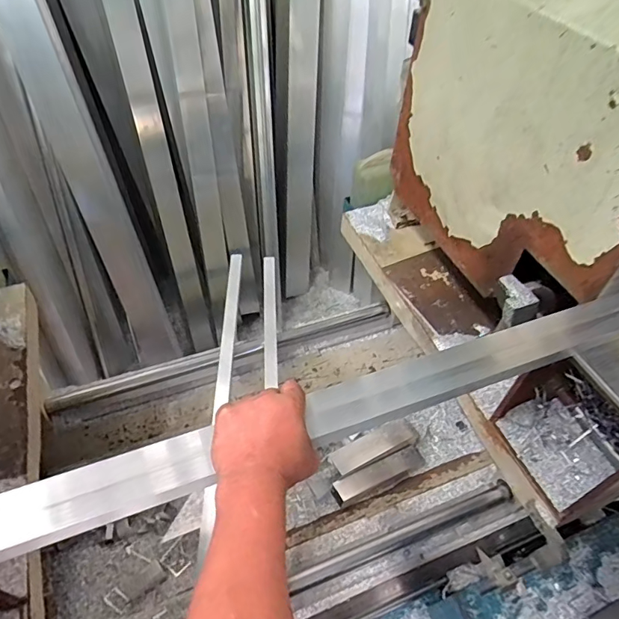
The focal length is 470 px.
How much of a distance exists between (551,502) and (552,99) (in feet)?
1.86

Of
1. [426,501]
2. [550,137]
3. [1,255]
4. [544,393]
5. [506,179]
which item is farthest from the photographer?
[1,255]

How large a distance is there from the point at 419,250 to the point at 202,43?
73.7 centimetres

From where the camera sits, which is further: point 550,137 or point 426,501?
point 426,501

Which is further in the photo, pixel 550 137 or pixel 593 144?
pixel 550 137

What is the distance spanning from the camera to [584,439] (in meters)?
0.75

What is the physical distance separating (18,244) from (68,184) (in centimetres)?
19.8

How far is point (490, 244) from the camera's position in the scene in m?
0.77

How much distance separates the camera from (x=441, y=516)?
2.635 feet

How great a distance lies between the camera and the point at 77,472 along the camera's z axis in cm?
50.5

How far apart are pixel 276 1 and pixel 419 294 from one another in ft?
3.31

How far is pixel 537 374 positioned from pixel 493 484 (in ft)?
0.79

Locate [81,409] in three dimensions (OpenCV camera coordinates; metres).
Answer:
(-0.440, 0.193, 0.914)

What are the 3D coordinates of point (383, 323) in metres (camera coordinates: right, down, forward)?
(0.170, 0.032, 1.091)

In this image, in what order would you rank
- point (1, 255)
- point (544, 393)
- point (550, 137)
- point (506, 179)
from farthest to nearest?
point (1, 255)
point (544, 393)
point (506, 179)
point (550, 137)

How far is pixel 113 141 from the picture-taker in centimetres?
138.9

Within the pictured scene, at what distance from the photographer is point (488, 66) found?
2.175ft

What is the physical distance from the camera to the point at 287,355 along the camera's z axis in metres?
1.02

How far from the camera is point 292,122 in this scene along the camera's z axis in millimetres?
1490

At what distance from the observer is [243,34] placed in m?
1.34

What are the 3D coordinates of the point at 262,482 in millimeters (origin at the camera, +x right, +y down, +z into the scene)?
(-39, 142, 387)

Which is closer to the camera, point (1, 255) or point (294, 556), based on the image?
point (294, 556)

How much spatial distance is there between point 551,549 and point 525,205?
52.3 centimetres
